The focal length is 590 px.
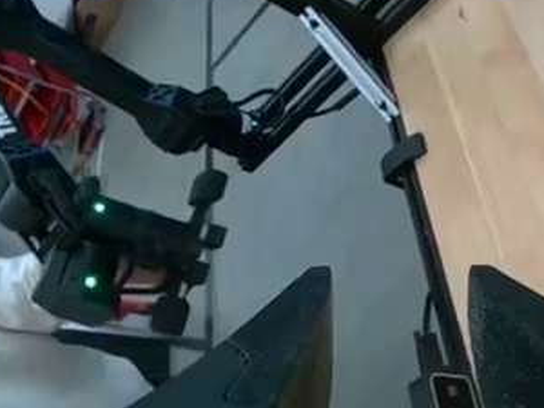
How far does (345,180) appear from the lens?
6.770 feet

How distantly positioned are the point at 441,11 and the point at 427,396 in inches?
15.84

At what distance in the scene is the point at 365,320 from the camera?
5.820 feet

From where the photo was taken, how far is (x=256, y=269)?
7.881ft

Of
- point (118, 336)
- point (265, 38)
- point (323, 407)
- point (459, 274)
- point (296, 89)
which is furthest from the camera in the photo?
point (265, 38)

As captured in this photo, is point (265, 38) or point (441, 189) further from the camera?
point (265, 38)

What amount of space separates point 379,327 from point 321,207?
567mm

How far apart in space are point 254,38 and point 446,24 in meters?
2.567

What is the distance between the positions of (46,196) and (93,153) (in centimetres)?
471.4

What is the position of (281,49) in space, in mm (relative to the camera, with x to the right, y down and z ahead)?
(56, -727, 2769)

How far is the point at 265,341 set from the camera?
75 mm

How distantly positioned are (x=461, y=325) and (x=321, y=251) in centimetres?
158.1

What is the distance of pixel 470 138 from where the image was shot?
530 mm

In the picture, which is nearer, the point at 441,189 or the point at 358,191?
the point at 441,189

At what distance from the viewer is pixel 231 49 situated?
328.2 cm

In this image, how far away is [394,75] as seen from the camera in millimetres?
651

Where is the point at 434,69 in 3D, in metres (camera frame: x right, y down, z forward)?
(0.171, -0.141, 0.597)

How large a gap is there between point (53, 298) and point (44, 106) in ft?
16.061

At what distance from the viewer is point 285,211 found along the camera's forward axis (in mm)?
2342

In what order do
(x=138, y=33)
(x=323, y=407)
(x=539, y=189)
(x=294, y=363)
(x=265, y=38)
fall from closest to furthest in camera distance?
(x=294, y=363), (x=323, y=407), (x=539, y=189), (x=265, y=38), (x=138, y=33)

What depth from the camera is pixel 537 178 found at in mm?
456

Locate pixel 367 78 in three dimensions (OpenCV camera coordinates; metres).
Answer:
(0.106, -0.138, 0.636)

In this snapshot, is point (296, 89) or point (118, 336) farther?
point (118, 336)
